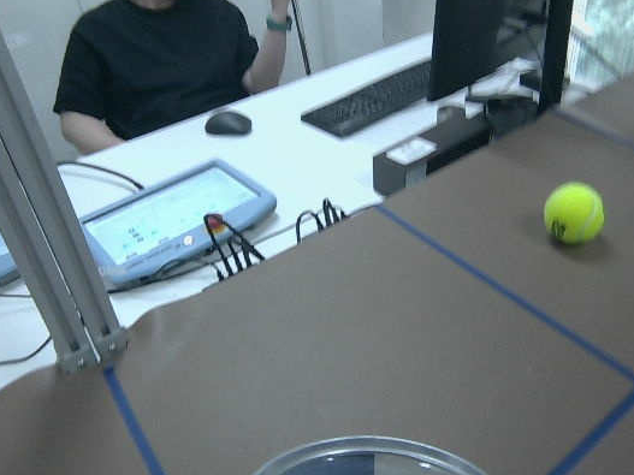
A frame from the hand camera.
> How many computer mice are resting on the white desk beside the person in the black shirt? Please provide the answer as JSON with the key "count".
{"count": 1}
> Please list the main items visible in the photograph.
Ball, keyboard, mouse, monitor, tablet-like device, cables, person
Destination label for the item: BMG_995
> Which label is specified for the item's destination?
BMG_995
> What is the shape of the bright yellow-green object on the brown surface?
The bright yellow-green object is spherical.
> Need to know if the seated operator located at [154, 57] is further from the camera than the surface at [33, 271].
yes
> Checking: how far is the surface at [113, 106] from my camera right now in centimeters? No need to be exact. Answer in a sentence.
From where the picture was taken, the surface at [113, 106] is about 147cm away.
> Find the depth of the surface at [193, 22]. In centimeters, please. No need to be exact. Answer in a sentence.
Seen from the camera, the surface at [193, 22] lies at a depth of 148cm.
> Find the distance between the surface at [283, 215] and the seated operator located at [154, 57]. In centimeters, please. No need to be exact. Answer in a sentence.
The vector from the surface at [283, 215] to the seated operator located at [154, 57] has a length of 74cm.
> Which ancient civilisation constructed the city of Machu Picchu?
The Inca civilisation
